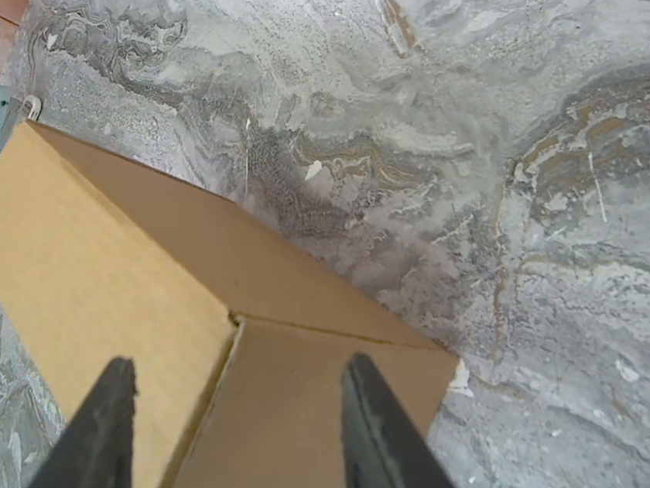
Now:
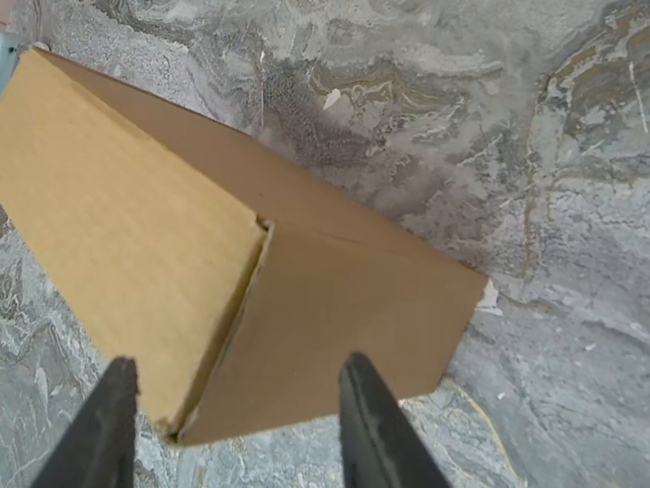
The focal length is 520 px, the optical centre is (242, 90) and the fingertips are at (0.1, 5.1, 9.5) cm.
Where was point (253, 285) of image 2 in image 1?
[223, 380]
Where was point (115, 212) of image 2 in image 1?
[98, 296]
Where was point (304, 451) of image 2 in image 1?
out of view
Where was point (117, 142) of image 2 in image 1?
[102, 226]
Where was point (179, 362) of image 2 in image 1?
[153, 452]
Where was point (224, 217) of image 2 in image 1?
[199, 310]
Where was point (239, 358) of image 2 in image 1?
[210, 448]
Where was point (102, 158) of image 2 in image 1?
[87, 240]
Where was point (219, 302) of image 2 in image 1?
[191, 395]
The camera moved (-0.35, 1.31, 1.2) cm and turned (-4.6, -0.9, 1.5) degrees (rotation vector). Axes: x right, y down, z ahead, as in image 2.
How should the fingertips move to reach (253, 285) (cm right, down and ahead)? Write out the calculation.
In image 1: (223, 380)
Lens distortion: small, but non-square pixels can throw off triangulation
Depth ≈ 11.6 cm
Right of the camera ≈ 0.3 cm
Down from the camera ≈ 4.1 cm
From the fingertips = (right, down, depth) - fingertips = (0.3, 4.1, 11.6) - (0.1, 5.1, 9.5) = (0.2, -1.0, 2.1) cm
If I closed now, would that point be between the fingertips? no
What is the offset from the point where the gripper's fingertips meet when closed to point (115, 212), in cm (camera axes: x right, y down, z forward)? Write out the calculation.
In image 1: (98, 296)
Lens distortion: small, but non-square pixels can throw off triangulation
Depth ≈ 14.9 cm
Right of the camera ≈ -3.6 cm
Down from the camera ≈ 3.3 cm
From the fingertips = (right, down, depth) - fingertips = (-3.6, 3.3, 14.9) - (0.1, 5.1, 9.5) = (-3.7, -1.8, 5.4) cm
If I closed now, would that point be between the fingertips? no
